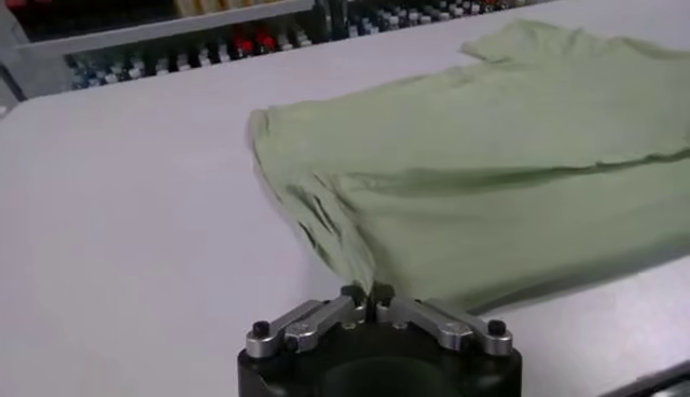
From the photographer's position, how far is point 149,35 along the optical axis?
1076 millimetres

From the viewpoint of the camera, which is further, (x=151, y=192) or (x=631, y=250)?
(x=151, y=192)

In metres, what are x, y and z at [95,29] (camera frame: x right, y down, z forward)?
(-0.753, -0.512, 1.042)

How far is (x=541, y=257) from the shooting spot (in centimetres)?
26.5

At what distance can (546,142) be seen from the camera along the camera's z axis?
0.363m

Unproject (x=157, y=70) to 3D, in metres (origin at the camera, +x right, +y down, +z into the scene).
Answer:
(-0.655, -0.451, 1.207)

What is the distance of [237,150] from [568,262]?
330mm

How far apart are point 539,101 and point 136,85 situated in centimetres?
56.6

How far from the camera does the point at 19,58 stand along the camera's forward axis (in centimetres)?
101.7

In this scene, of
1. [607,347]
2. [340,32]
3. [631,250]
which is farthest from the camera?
[340,32]

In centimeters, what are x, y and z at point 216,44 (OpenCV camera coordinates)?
(-50.6, -60.0, 134.5)

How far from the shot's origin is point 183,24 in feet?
3.571

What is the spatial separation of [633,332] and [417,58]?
0.441 metres

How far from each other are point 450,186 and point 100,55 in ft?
4.829

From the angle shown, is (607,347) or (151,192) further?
(151,192)

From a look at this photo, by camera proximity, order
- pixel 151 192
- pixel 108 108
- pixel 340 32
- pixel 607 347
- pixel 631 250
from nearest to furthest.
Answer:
pixel 607 347, pixel 631 250, pixel 151 192, pixel 108 108, pixel 340 32

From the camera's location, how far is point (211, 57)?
1272 mm

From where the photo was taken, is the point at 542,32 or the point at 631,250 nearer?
the point at 631,250

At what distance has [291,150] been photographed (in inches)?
14.78

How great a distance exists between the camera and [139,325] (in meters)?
0.242

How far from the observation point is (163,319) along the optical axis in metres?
0.244

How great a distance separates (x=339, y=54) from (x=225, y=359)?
0.487 m

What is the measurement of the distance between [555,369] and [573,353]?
1.6cm
